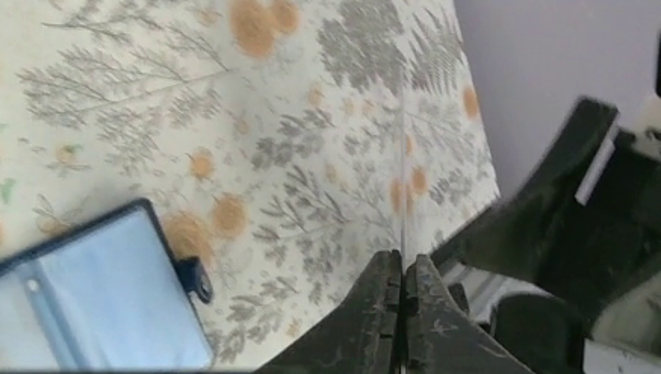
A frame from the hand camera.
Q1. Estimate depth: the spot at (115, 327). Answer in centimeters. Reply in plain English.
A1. That's 34.4 cm.

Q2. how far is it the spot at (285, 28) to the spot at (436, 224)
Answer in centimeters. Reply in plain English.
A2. It comes to 26.3 cm.

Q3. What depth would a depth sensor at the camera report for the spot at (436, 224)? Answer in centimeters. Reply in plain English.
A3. I'd say 66.0 cm.

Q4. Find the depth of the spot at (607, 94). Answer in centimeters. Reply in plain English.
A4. Depth: 72.4 cm.

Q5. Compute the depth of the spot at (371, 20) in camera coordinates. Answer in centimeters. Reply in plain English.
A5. The depth is 61.5 cm.

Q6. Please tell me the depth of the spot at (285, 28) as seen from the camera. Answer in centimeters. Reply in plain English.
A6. Close to 51.1 cm.

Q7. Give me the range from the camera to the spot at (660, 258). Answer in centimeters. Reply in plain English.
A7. Approximately 24.5 cm.

